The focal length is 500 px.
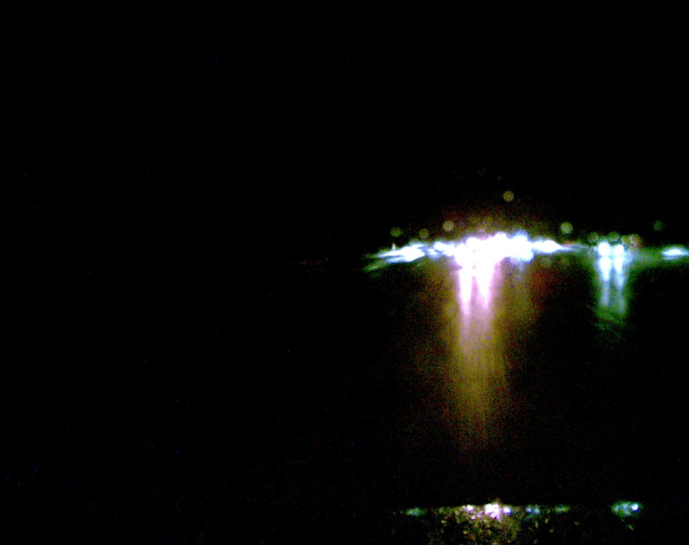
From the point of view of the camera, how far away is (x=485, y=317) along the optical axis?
428 inches

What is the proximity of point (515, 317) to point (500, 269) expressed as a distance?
1864 cm

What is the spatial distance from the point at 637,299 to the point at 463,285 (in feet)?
25.2

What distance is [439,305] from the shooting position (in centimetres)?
1347

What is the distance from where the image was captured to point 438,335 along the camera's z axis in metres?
9.18

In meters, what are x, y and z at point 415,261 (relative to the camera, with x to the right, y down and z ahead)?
(5.38, -0.82, 39.36)

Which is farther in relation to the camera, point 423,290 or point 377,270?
point 377,270

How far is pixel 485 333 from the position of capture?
9.05m

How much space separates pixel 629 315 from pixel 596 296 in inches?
144

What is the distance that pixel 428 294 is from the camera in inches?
643

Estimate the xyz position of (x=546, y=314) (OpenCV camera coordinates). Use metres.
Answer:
(4.37, 0.97, 10.54)

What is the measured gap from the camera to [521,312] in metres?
11.3

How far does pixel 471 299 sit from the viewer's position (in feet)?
47.9

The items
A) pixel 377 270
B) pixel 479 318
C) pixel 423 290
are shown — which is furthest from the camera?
pixel 377 270

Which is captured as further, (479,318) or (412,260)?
(412,260)

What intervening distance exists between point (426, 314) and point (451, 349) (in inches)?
162

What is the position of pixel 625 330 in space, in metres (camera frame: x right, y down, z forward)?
(4.87, 1.07, 8.13)

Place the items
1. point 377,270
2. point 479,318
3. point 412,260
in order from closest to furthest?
point 479,318, point 377,270, point 412,260

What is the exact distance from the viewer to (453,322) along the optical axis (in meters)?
10.4

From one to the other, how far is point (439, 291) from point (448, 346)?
370 inches

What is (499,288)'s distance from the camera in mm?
17401

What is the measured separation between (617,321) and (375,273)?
2149cm
